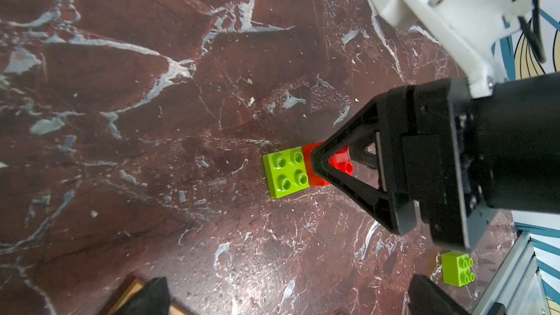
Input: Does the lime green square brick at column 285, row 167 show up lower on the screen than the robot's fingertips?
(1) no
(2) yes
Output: (1)
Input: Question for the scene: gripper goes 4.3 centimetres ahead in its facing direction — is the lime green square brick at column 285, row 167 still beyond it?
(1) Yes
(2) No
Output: (1)
